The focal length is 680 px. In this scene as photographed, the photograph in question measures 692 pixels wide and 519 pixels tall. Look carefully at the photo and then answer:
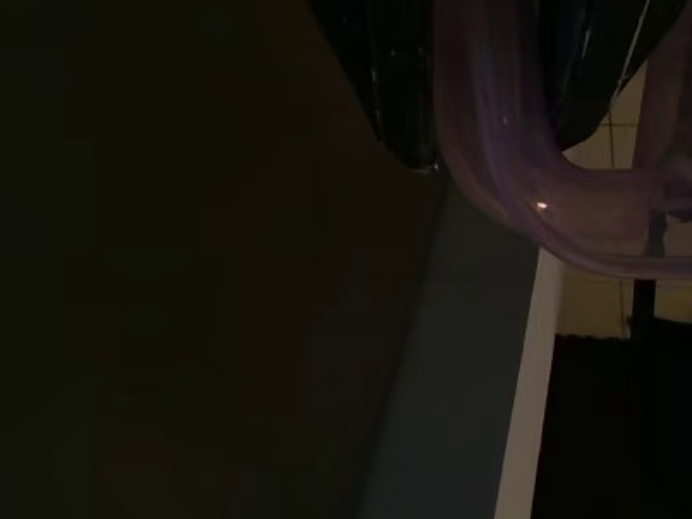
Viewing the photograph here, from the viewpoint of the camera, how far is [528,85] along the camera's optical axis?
0.089 metres

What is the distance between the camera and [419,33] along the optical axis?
0.074 m

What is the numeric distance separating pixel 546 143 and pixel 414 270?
1.525 ft

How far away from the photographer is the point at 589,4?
2.75 inches

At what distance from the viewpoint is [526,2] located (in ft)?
0.284

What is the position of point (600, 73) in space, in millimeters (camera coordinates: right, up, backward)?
(31, 22, -79)

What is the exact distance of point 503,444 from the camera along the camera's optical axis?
0.488m

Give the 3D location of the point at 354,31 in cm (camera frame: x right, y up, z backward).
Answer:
(0.1, 2.5, -7.6)

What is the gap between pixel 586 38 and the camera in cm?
7.4

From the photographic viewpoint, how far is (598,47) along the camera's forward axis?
75 millimetres

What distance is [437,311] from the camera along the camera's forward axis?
0.561 meters

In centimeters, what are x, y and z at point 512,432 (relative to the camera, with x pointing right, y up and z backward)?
(12.5, -12.9, -50.4)

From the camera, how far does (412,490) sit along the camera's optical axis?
0.495m
